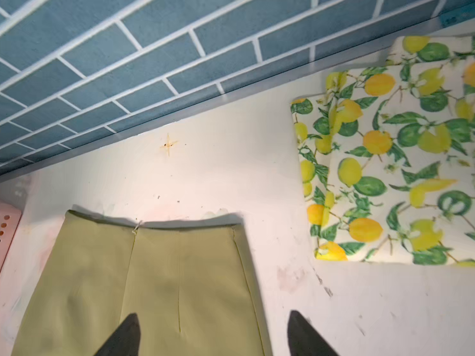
the plain olive green cloth skirt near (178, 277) L-R distance from jaws (centimetres):
3.7 left
the plain olive green cloth skirt axial distance ahead of gripper (centimetres):
14.1
